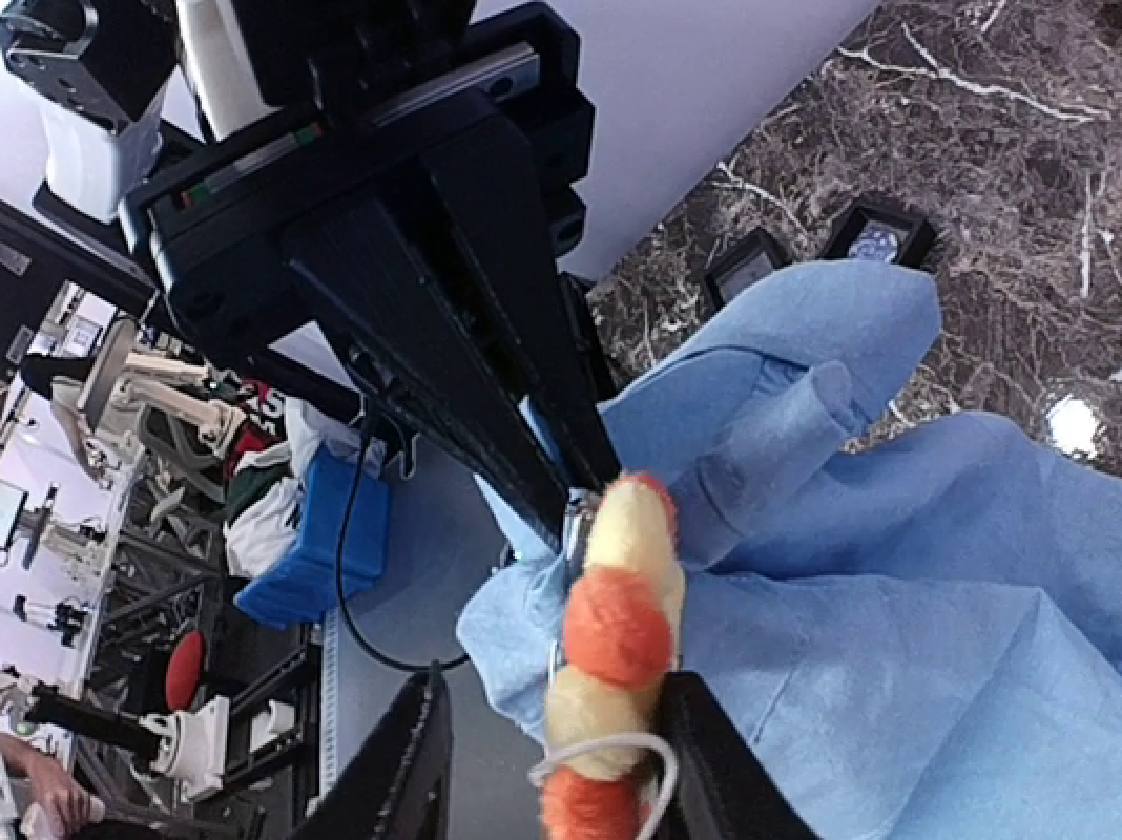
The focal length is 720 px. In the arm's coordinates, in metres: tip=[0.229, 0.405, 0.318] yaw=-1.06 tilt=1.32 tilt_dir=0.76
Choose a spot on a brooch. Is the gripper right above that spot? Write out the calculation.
Brooch: pixel (620, 641)
Going straight down, the gripper lands at: (847, 753)
Gap right in the picture ≈ 0.019 m (measured in the arm's xy plane; from this camera angle, the point appears left of the landing spot)
Gap up in the picture ≈ 0.002 m
Picture right, in the arm's axes = (cos(yaw), sin(yaw)) = (cos(-1.06), sin(-1.06)) = (0.489, -0.872)
Picture up, in the arm's axes = (-sin(yaw), cos(yaw)) = (0.872, 0.489)
Move = gap right × picture right + gap up × picture up = 0.019 × (0.489, -0.872) + 0.002 × (0.872, 0.489) = (0.011, -0.016) m
New position = tip + move = (0.229, 0.405) + (0.011, -0.016) = (0.240, 0.389) m
Distance to move = √(0.011² + (-0.016)²) = 0.019 m
Lined up (within 0.02 m)? 0.019 < 0.02, so yes
